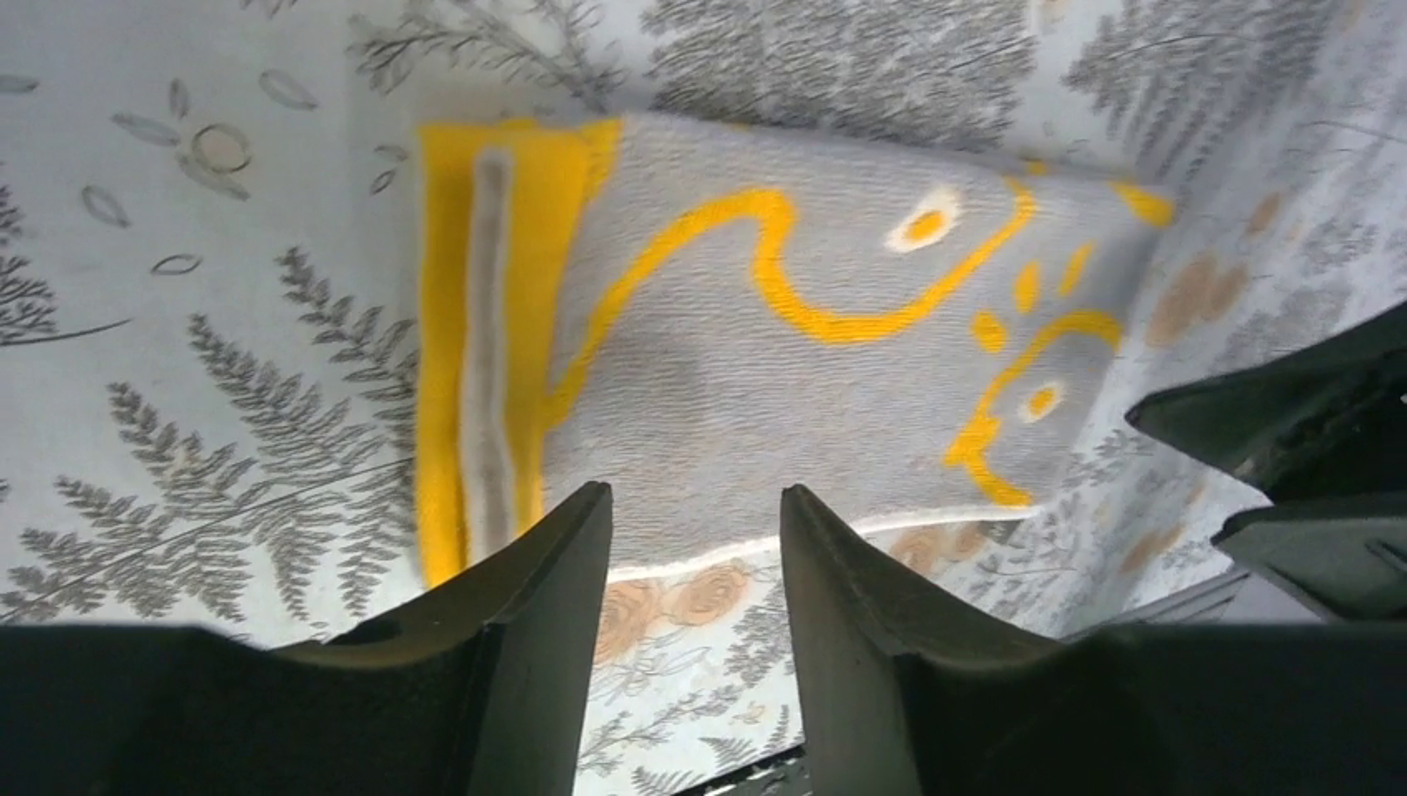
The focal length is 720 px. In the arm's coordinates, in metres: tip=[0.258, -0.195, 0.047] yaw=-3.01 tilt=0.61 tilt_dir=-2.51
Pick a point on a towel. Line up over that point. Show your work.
Towel: pixel (745, 310)
Spot straight below the gripper: (615, 409)
Offset right in the picture ≈ 0.037 m
Offset up in the picture ≈ 0.017 m
Picture right, in the arm's axes = (cos(yaw), sin(yaw)) = (cos(-3.01), sin(-3.01)) = (-0.991, -0.131)
Picture up, in the arm's axes = (-sin(yaw), cos(yaw)) = (0.131, -0.991)
Move = offset right × picture right + offset up × picture up = 0.037 × (-0.991, -0.131) + 0.017 × (0.131, -0.991) = (-0.034, -0.022) m
Goal = tip + move = (0.258, -0.195) + (-0.034, -0.022) = (0.224, -0.217) m
Length of the move = √((-0.034)² + (-0.022)²) = 0.040 m
Lined up before the move (within 0.02 m)? 0.040 ≥ 0.02, so no
